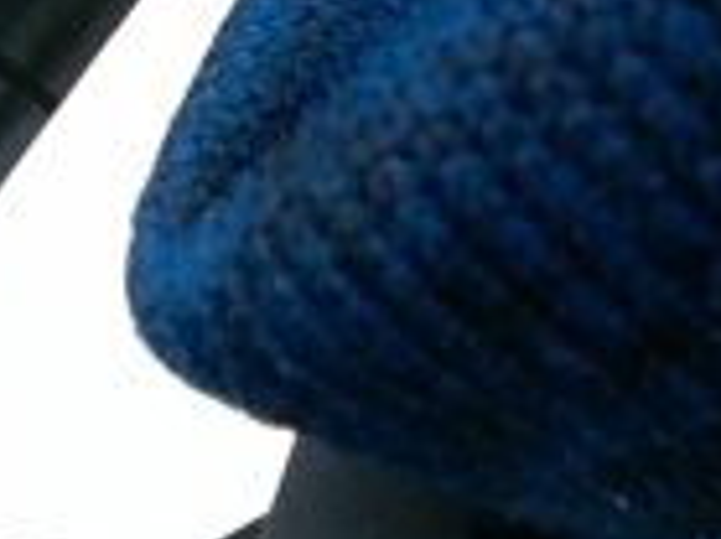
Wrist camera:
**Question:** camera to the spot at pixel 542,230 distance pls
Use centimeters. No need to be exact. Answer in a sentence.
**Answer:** From the viewpoint of this photo, the spot at pixel 542,230 is 5 cm away.

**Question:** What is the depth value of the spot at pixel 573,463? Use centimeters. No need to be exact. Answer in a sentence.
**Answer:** The spot at pixel 573,463 appears at a camera distance of 6 cm.

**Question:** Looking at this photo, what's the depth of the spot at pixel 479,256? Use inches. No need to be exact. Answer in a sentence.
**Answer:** The camera is separated from the spot at pixel 479,256 by 2 in.

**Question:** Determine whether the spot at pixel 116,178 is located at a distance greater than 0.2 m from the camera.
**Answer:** yes

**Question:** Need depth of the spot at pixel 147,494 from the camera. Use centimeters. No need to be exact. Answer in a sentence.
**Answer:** The z-distance from the camera to the spot at pixel 147,494 is 31 cm.

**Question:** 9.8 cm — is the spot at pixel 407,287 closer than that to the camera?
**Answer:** yes

